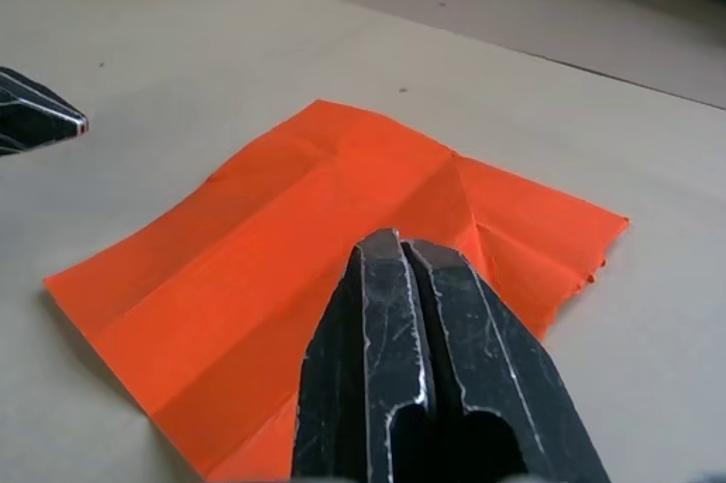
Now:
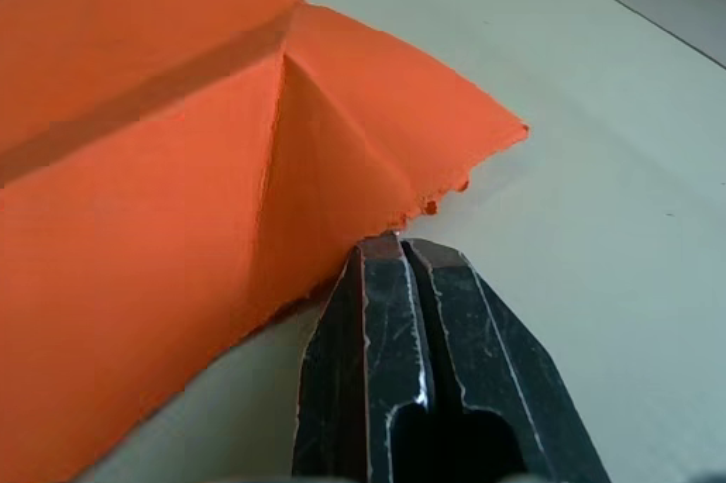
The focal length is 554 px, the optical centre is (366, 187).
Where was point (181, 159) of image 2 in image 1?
hidden
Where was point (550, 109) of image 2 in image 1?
[632, 184]
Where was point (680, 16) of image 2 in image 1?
[723, 93]
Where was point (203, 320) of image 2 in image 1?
hidden
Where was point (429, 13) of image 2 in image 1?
[532, 139]
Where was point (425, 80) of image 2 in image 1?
[540, 184]
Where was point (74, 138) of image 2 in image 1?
hidden
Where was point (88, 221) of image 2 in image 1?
hidden
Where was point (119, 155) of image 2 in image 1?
hidden
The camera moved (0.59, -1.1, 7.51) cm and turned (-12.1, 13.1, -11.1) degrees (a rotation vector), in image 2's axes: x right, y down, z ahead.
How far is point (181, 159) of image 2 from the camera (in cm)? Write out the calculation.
In image 1: hidden, so can't triangulate
Depth ≈ 10.7 cm
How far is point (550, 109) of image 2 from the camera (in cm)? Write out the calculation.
In image 1: (632, 184)
Lens distortion: small
With the camera's turn undone = (632, 184) rotated by (12.1, -13.1, 11.1) degrees = (499, 107)
Shift in x = 499 - 550 = -51 px
Pixels from centre = 499 - 366 = 133 px
Depth = (focal length × move right - pixels from centre × move ahead) / shift = (554 × 0.59 - 133 × 7.51) / (-51) = (326.86 - 998.83) / (-51) = -671.97 / (-51) = 13.2 cm
